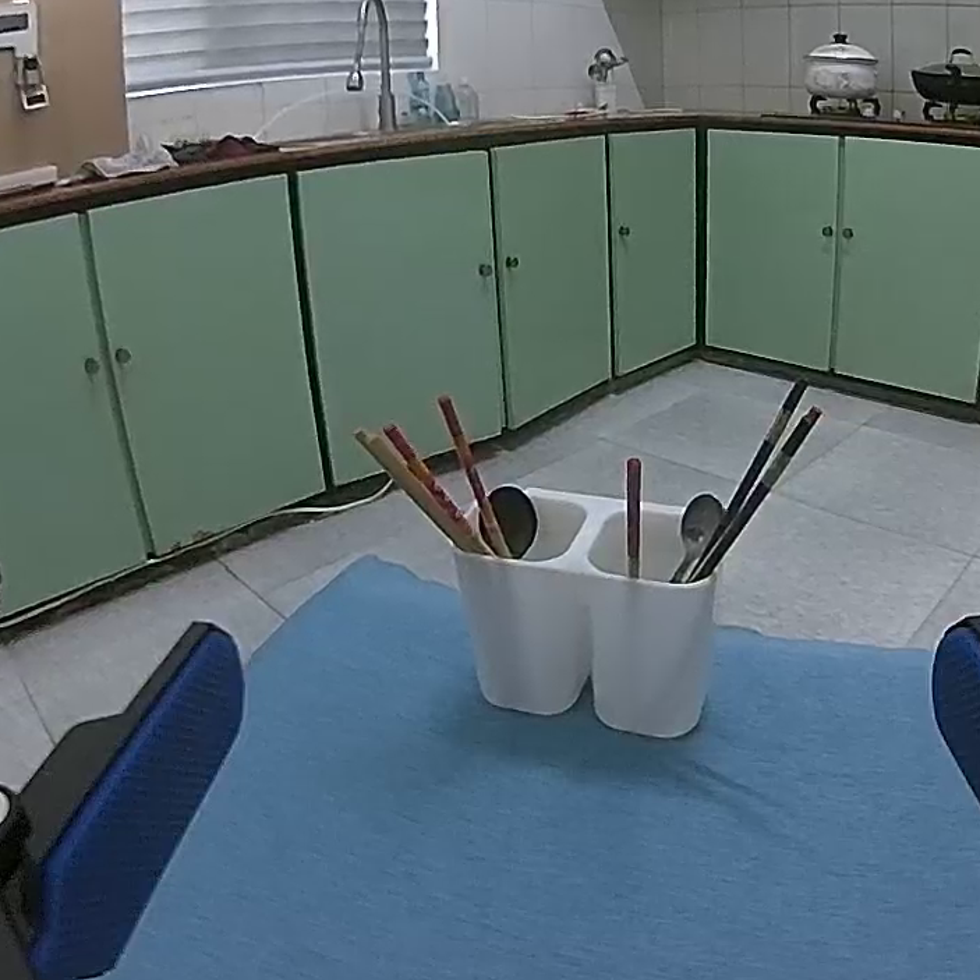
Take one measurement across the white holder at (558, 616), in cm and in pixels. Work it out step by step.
Physical size ≈ 14.3 cm
Opposite edges: (461, 595), (713, 628)
Apparent size = √((713 − 461)² + (628 − 595)²) = 254 px
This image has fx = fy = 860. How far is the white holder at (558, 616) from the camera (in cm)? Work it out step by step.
Distance from the camera = focal length × physical size / apparent size = 860 × 14.3 / 254 = 48.4 cm
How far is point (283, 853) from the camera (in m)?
0.387
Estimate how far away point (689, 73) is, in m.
3.129
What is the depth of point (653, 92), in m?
3.176
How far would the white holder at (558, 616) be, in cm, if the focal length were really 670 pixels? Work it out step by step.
Distance from the camera = focal length × physical size / apparent size = 670 × 14.3 / 254 = 37.7 cm
